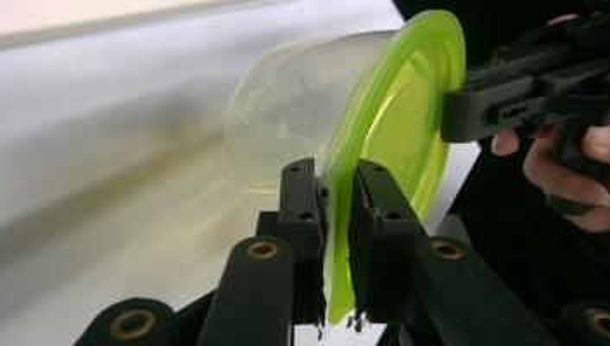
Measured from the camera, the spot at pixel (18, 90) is 16.4 cm away.
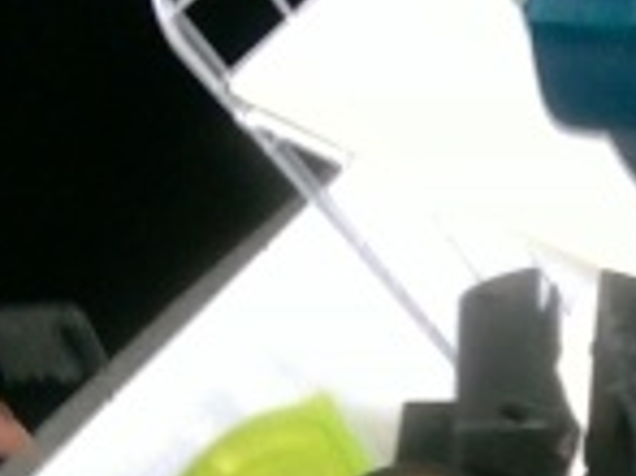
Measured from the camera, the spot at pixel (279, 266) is 56.5 cm away.
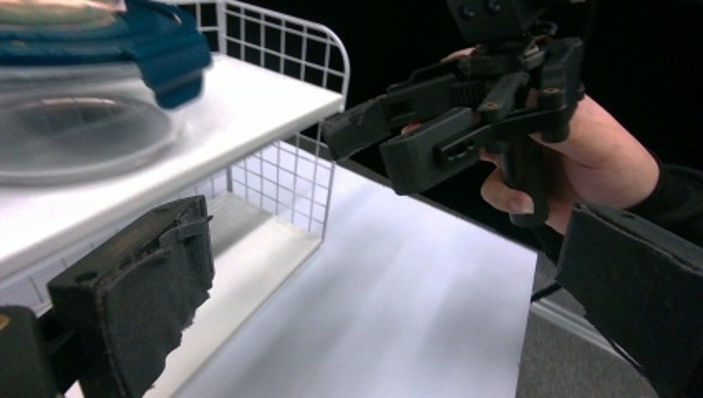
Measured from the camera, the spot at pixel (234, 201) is 47.5 cm away.
